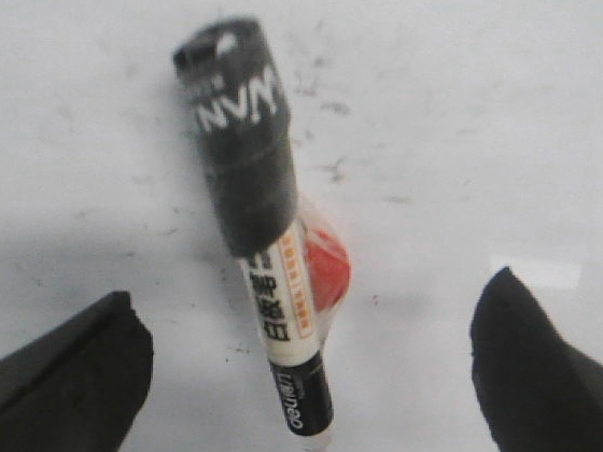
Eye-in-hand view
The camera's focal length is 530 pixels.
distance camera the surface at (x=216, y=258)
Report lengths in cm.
15.8 centimetres

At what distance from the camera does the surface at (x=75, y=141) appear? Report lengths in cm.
13.9 centimetres

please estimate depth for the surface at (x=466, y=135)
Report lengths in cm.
13.0 centimetres

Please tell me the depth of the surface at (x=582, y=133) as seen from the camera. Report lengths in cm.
12.9 centimetres

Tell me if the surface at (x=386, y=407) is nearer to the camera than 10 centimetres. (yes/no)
no

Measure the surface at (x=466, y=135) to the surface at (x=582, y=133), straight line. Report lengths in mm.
28 millimetres

